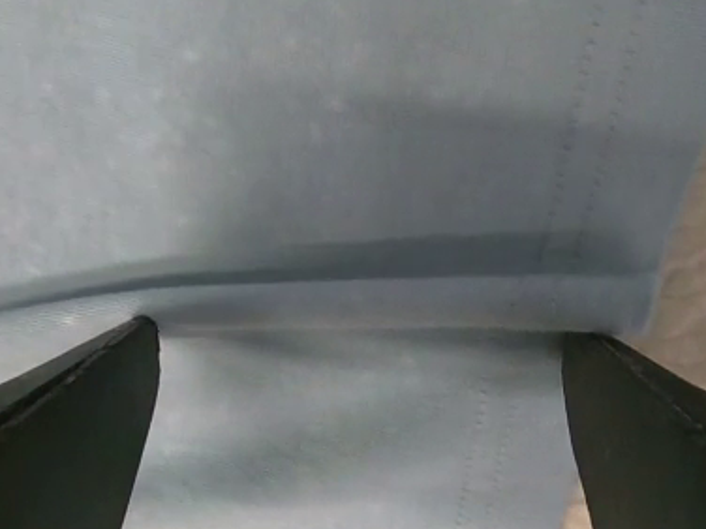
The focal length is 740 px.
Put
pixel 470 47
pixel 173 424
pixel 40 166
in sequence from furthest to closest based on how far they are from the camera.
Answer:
1. pixel 173 424
2. pixel 40 166
3. pixel 470 47

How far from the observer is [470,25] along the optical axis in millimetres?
125

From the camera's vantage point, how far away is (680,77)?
124mm

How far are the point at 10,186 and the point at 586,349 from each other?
11.8cm

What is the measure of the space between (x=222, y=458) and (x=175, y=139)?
80mm

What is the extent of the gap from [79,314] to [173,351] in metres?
0.022

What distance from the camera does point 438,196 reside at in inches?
5.54

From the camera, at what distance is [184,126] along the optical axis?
0.465 ft

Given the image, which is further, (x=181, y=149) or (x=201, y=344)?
(x=201, y=344)

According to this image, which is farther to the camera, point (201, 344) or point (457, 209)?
point (201, 344)

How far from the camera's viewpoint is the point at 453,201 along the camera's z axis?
141mm

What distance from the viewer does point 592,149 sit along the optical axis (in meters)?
0.132

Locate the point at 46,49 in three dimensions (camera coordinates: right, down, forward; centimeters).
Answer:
(-5.7, -4.0, 13.9)

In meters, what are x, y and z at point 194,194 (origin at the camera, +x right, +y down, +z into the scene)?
(-0.031, -0.014, 0.148)

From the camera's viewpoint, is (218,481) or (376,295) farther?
(218,481)

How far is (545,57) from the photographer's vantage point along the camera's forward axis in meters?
0.126

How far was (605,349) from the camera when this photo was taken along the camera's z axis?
0.397 ft

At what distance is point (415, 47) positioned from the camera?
5.07 inches

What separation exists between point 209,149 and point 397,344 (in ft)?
0.184

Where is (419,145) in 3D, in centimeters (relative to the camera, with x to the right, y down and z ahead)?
(1.2, -2.2, 13.7)

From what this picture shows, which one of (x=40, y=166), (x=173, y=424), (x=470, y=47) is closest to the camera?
(x=470, y=47)

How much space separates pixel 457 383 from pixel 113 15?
100mm

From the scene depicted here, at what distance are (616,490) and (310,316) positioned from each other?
2.78 inches
